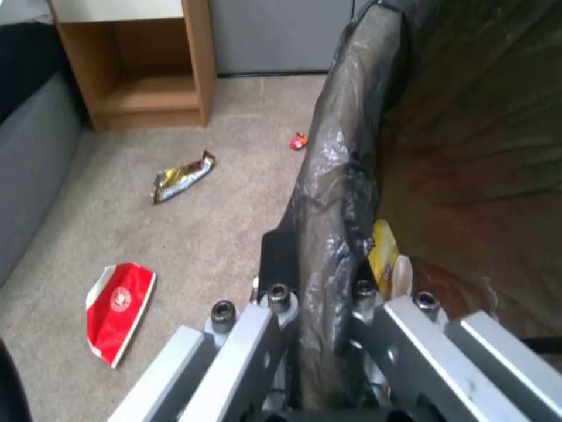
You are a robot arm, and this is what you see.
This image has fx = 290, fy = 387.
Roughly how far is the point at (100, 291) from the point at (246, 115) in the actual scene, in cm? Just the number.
67.0
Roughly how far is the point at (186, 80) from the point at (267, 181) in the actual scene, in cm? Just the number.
51.0
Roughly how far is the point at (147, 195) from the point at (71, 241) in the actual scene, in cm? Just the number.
19.5
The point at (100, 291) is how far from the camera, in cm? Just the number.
52.0
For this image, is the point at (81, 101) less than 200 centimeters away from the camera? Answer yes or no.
Yes.
